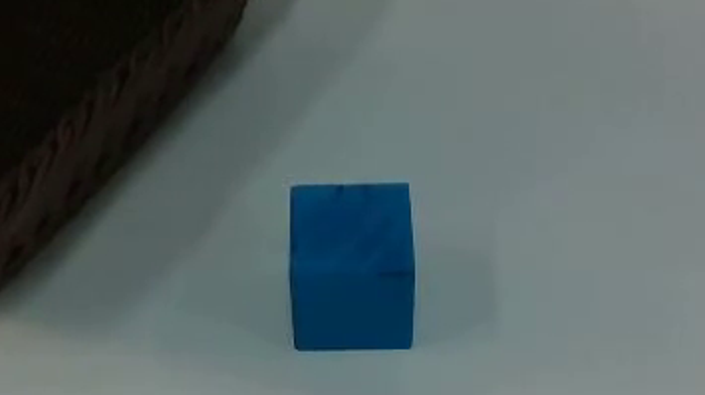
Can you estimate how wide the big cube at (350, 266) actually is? Roughly 4.8 cm
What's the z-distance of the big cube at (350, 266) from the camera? Roughly 46.8 cm
